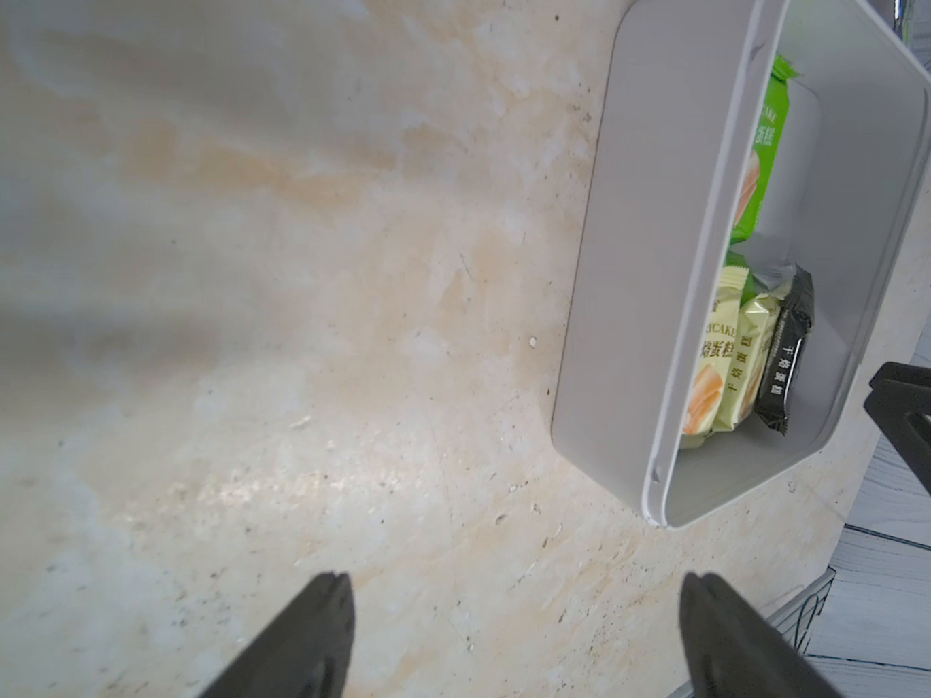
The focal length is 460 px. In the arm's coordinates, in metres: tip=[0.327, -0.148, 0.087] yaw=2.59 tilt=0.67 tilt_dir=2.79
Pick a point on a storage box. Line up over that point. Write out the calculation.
Storage box: pixel (699, 39)
Going straight down, the gripper lands at: (364, 422)
Gap right in the picture ~ 0.101 m
Gap up in the picture ~ 0.108 m
Picture right, in the arm's axes = (cos(yaw), sin(yaw)) = (cos(2.59), sin(2.59)) = (-0.852, 0.524)
Picture up, in the arm's axes = (-sin(yaw), cos(yaw)) = (-0.524, -0.852)
Move = gap right * picture right + gap up * picture up = 0.101 * (-0.852, 0.524) + 0.108 * (-0.524, -0.852) = (-0.143, -0.039) m
Goal = tip + move = (0.327, -0.148) + (-0.143, -0.039) = (0.184, -0.187) m
Distance to move = sqrt((-0.143)**2 + (-0.039)**2) = 0.148 m
Lined up to begin with (within 0.02 m)? 0.148 >= 0.02, so no
